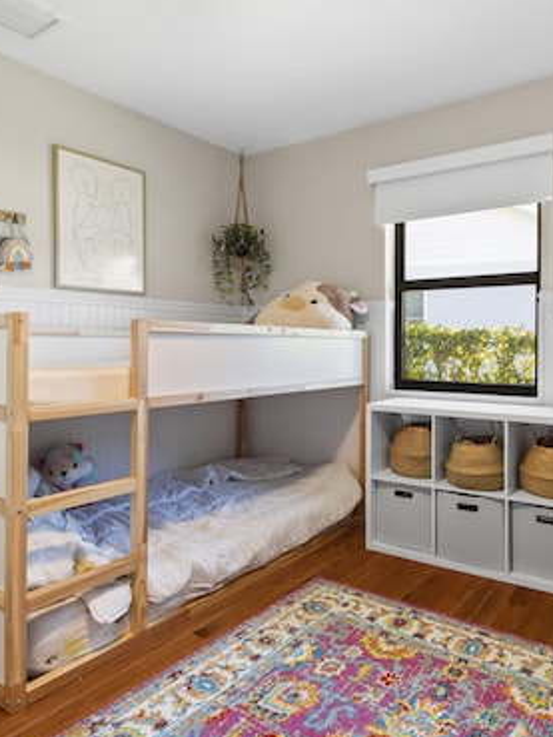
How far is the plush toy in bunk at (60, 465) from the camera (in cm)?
243.0
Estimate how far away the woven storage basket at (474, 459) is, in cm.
249.2
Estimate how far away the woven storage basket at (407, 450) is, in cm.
269.1
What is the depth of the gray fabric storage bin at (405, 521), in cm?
268.9
